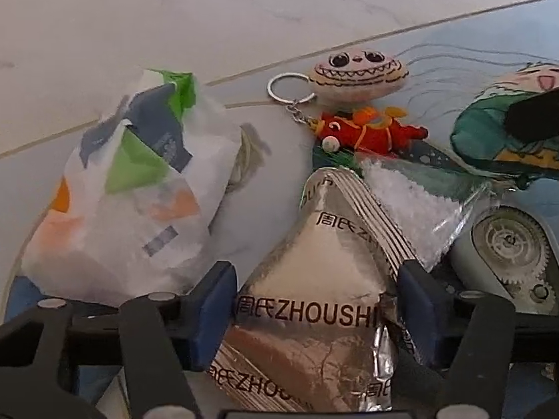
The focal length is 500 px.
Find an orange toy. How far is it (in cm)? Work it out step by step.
Position in the image: (379, 133)
Edge pixels: (314, 131), (427, 131)
Span in the image = 427 - 314 = 113 px
Actual span ≈ 5.8 cm
Depth = focal length · actual span / span in the image = 500 · 5.8 / 113 = 25.7 cm
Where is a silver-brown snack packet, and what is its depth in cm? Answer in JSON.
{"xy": [308, 338], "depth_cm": 13.9}
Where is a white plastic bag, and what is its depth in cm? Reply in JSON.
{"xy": [123, 230], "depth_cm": 17.2}
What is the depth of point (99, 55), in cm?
30.9
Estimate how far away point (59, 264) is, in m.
0.163
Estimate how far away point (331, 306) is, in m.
0.142
